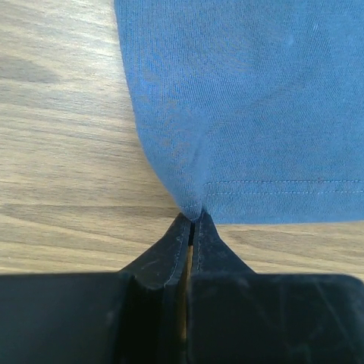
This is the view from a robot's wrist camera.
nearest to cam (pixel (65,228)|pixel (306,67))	pixel (306,67)
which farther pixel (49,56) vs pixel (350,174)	pixel (350,174)
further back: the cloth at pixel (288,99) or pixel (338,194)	pixel (338,194)
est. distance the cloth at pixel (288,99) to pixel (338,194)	0.059 m
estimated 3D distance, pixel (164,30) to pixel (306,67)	0.056 m
